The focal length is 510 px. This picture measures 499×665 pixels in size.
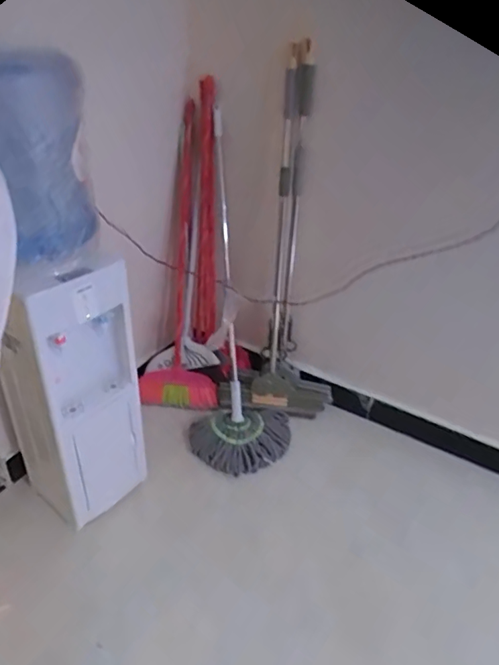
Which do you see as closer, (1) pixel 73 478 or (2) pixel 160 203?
(1) pixel 73 478

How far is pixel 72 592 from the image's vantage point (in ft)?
4.267

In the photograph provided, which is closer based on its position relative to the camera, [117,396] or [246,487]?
[117,396]

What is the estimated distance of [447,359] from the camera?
4.203ft

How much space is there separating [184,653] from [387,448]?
0.909 metres

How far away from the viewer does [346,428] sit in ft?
5.976

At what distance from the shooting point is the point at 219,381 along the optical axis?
71.80 inches

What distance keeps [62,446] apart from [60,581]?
36.4 cm

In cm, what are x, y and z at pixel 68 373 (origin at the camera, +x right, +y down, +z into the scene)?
(-43.3, 9.7, 121.7)

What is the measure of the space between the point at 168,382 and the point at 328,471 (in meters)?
0.648

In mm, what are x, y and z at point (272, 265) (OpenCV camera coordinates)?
(76, -223, 1685)

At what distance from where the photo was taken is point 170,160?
6.129ft

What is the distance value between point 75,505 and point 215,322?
0.857 meters

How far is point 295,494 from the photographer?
1598 mm

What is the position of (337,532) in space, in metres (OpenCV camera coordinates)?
(0.261, 0.597, 1.520)

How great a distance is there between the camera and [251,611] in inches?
51.80

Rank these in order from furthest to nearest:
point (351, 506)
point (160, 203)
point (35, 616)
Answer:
point (160, 203)
point (351, 506)
point (35, 616)

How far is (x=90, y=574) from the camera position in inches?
52.89

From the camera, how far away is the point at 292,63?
1.579 meters

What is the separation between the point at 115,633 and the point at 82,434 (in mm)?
491

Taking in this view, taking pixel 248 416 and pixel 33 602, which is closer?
pixel 33 602

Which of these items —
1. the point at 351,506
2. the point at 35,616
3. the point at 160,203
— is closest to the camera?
the point at 35,616

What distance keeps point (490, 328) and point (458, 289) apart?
120 mm
